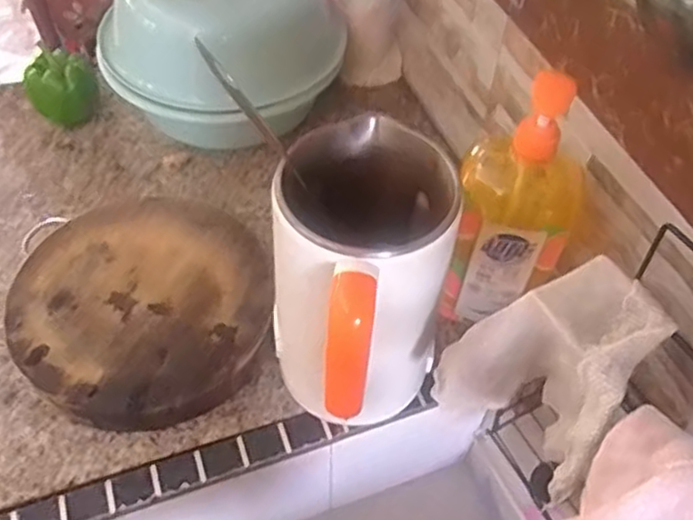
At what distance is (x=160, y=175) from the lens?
0.855 m

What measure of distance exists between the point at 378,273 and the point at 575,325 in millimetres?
129

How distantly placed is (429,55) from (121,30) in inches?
15.49

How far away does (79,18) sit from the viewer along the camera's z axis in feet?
4.158

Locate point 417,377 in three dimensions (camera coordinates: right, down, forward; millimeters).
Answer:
(66, 109, 627)

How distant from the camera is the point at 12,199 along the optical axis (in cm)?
81.4

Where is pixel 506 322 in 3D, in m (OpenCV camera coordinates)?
(0.105, 0.041, 0.445)

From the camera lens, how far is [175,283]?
2.319ft

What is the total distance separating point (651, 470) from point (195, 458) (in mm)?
416

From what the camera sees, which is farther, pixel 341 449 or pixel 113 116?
pixel 113 116

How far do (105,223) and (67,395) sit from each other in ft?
0.667

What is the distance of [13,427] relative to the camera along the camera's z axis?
0.639m

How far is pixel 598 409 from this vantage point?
38.6 centimetres

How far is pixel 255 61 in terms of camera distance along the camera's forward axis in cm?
81.9

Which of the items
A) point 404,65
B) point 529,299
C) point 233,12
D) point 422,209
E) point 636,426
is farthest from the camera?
point 404,65

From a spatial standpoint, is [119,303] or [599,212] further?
[119,303]

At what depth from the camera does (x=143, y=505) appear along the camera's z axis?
0.607m

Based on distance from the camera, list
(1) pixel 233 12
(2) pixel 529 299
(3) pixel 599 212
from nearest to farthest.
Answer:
(2) pixel 529 299 < (3) pixel 599 212 < (1) pixel 233 12

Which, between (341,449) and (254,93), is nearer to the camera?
(341,449)

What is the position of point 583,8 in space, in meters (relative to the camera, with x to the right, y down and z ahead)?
(0.201, -0.214, 0.574)

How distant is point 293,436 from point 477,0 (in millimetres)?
497

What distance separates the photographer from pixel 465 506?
774 mm

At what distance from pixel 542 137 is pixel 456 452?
414mm
